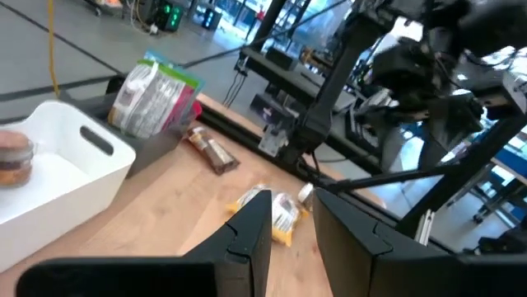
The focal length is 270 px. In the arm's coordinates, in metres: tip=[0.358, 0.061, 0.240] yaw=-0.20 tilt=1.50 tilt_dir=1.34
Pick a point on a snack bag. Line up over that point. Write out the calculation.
Snack bag: pixel (288, 213)
Where the gripper would land: below the picture
Offset right in the picture ≈ 0.131 m
Offset up in the picture ≈ 0.287 m
Picture right, in the arm's axes = (cos(yaw), sin(yaw)) = (cos(-0.20), sin(-0.20)) = (0.980, -0.199)
Picture up, in the arm's axes = (-sin(yaw), cos(yaw)) = (0.199, 0.980)
Move = offset right × picture right + offset up × picture up = 0.131 × (0.980, -0.199) + 0.287 × (0.199, 0.980) = (0.185, 0.255) m
New position = tip + move = (0.358, 0.061) + (0.185, 0.255) = (0.543, 0.316) m
Length of the move = √(0.185² + 0.255²) = 0.315 m
Lined up before moving (within 0.02 m)? 0.315 ≥ 0.02, so no
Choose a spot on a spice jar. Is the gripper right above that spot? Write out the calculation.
Spice jar: pixel (15, 143)
Where the gripper would land: below the picture
Offset right in the picture ≈ -0.226 m
Offset up in the picture ≈ 0.167 m
Picture right, in the arm's axes = (cos(yaw), sin(yaw)) = (cos(-0.20), sin(-0.20)) = (0.980, -0.199)
Picture up, in the arm's axes = (-sin(yaw), cos(yaw)) = (0.199, 0.980)
Move = offset right × picture right + offset up × picture up = -0.226 × (0.980, -0.199) + 0.167 × (0.199, 0.980) = (-0.188, 0.209) m
New position = tip + move = (0.358, 0.061) + (-0.188, 0.209) = (0.170, 0.270) m
Length of the move = √((-0.188)² + 0.209²) = 0.281 m
Lined up (within 0.02 m)? 0.281 ≥ 0.02, so no
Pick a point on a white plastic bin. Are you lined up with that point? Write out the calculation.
White plastic bin: pixel (68, 192)
Where the gripper would land: below the picture
Offset right in the picture ≈ -0.137 m
Offset up in the picture ≈ 0.114 m
Picture right, in the arm's axes = (cos(yaw), sin(yaw)) = (cos(-0.20), sin(-0.20)) = (0.980, -0.199)
Picture up, in the arm's axes = (-sin(yaw), cos(yaw)) = (0.199, 0.980)
Move = offset right × picture right + offset up × picture up = -0.137 × (0.980, -0.199) + 0.114 × (0.199, 0.980) = (-0.112, 0.139) m
New position = tip + move = (0.358, 0.061) + (-0.112, 0.139) = (0.246, 0.200) m
Length of the move = √((-0.112)² + 0.139²) = 0.179 m
Lined up (within 0.02 m)? 0.179 ≥ 0.02, so no
